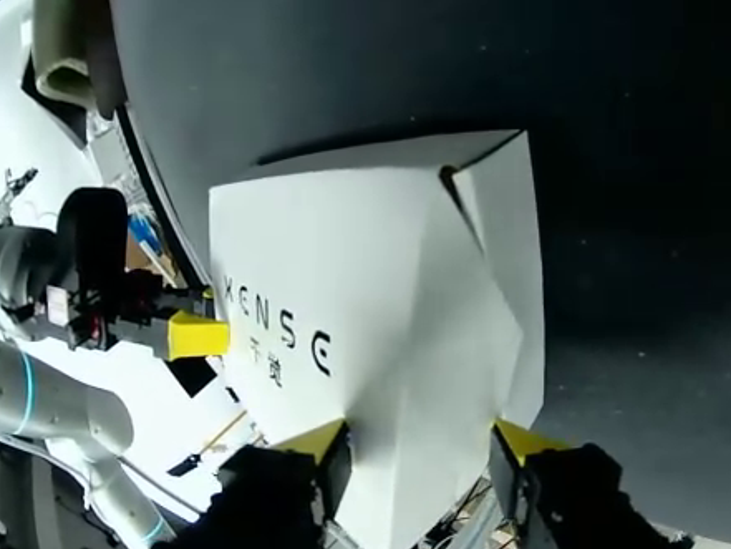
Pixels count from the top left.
Q1. How far off is the point at (713,322) from whoever took this picture?
A: 1.7 inches B: 7.3 inches C: 2.7 inches D: 4.4 inches
A1. C: 2.7 inches

Q2. How far into the scene is the point at (211,83), counting from the camera?
A: 14.5 inches B: 5.4 inches C: 8.8 inches D: 3.3 inches
A2. C: 8.8 inches

Q3. How far apart, point to point, are the point at (234,435) and the point at (431,375)?
A: 145.7 inches B: 318.5 inches
A3. A: 145.7 inches

Q4. Seen from the camera, which is farther off, the point at (405,171) or the point at (234,435)?
A: the point at (405,171) B: the point at (234,435)
A4. B: the point at (234,435)

